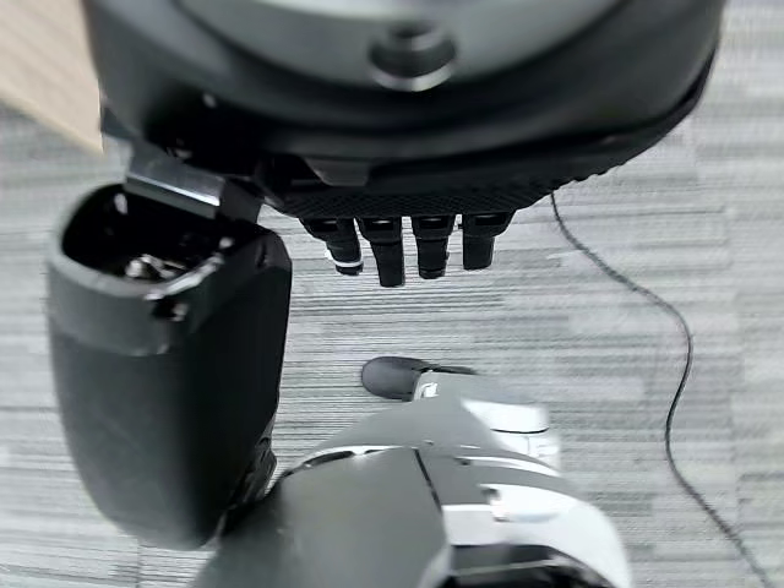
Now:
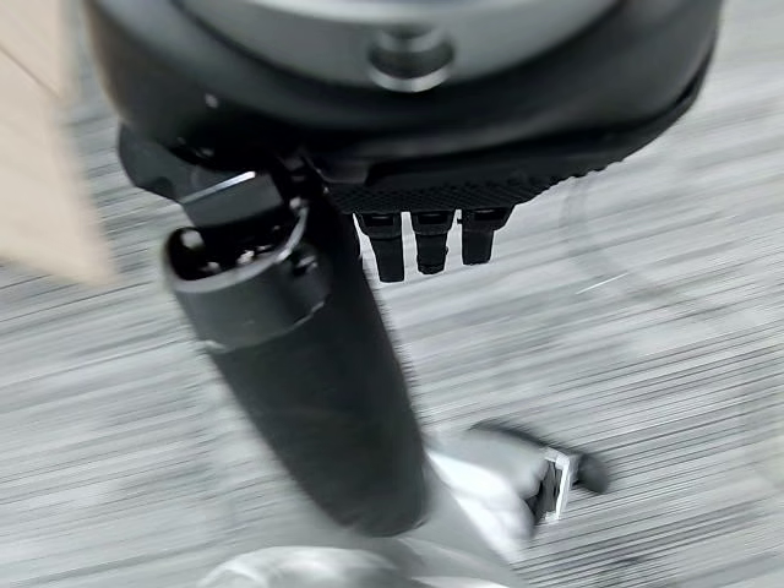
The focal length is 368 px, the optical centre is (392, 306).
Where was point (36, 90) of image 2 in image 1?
out of view
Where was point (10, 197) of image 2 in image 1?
[20, 57]
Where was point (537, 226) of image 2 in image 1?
hidden
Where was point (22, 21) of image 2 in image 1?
out of view
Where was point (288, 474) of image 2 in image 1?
moved
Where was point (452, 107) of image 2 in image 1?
on the gripper
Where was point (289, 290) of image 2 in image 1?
on the gripper
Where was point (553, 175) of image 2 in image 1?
on the gripper
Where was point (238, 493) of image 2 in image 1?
hidden
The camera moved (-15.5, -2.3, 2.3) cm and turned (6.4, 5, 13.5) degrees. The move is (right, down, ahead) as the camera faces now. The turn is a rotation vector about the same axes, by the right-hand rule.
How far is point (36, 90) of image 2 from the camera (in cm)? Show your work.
Same point in image 1: out of view, so can't triangulate
Depth: about 62.7 cm
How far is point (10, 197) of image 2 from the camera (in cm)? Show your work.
Same point in image 1: (20, 57)
Lens distortion: too large to triangulate
Depth: about 48.6 cm
